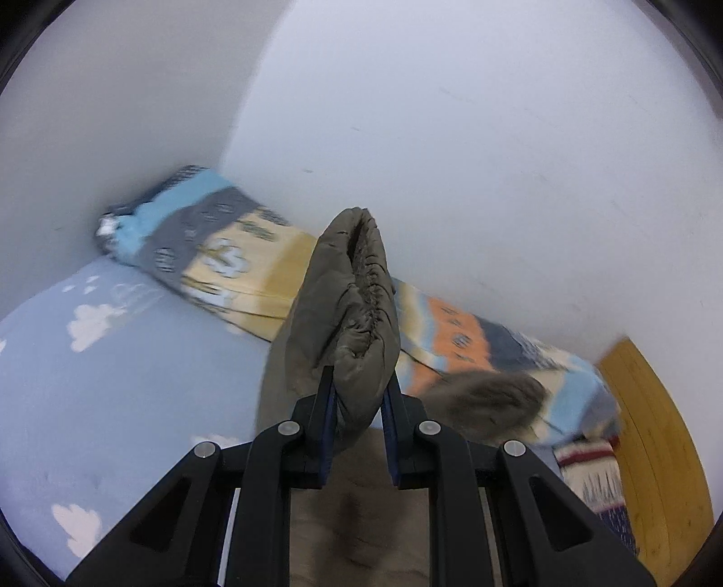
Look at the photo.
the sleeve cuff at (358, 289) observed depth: 12.8 cm.
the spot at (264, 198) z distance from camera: 95.7 cm.
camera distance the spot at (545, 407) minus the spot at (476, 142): -11.1 cm.
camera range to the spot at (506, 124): 66.5 cm.
